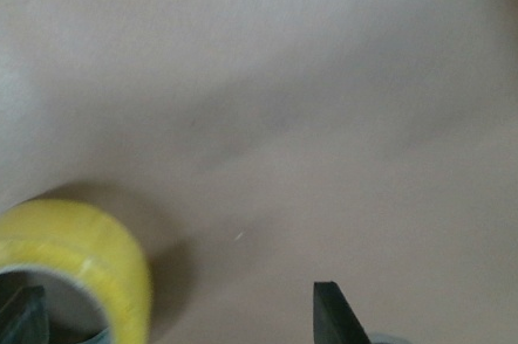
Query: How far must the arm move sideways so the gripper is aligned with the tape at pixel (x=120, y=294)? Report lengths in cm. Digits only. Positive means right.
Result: -3.2
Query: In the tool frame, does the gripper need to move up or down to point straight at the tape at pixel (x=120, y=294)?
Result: down
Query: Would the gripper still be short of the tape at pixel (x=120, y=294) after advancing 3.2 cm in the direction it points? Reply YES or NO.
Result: YES
